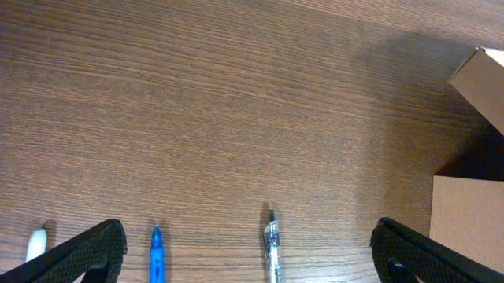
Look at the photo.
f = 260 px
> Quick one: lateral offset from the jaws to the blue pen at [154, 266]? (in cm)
left: 8.1 cm
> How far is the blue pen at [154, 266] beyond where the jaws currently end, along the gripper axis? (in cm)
about 7.4 cm
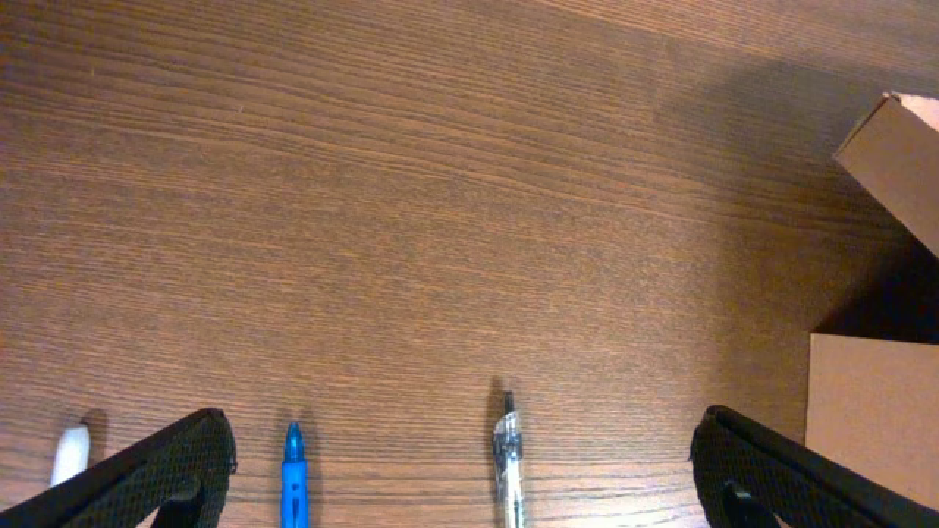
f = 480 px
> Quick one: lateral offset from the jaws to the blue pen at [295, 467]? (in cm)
left: 7.8 cm
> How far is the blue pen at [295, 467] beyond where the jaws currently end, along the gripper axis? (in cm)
about 8.1 cm
